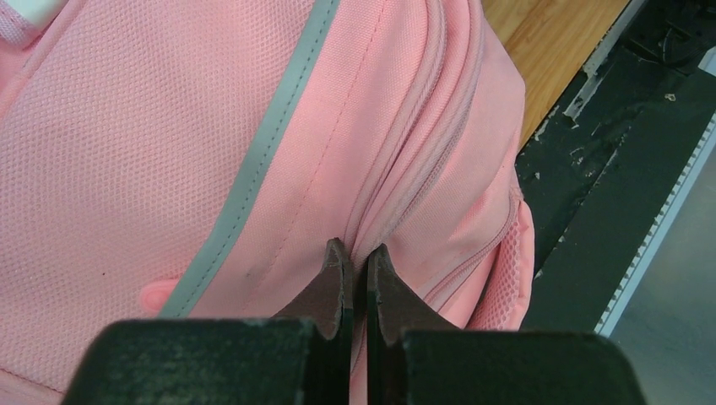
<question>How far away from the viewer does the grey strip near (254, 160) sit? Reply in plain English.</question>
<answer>The depth of the grey strip near (254, 160) is 0.141 meters.</answer>
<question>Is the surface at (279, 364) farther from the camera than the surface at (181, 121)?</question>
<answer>No</answer>
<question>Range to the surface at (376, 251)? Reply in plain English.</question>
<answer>In camera coordinates, the surface at (376, 251) has a depth of 0.129 meters.</answer>
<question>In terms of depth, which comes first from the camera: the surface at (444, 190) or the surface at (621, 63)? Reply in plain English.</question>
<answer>For the surface at (444, 190) versus the surface at (621, 63), closer to the camera is the surface at (444, 190).</answer>
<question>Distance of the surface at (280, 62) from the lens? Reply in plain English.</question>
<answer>The surface at (280, 62) lies at roughly 0.143 meters from the camera.</answer>
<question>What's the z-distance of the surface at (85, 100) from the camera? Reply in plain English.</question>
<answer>The surface at (85, 100) lies at roughly 0.131 meters from the camera.</answer>
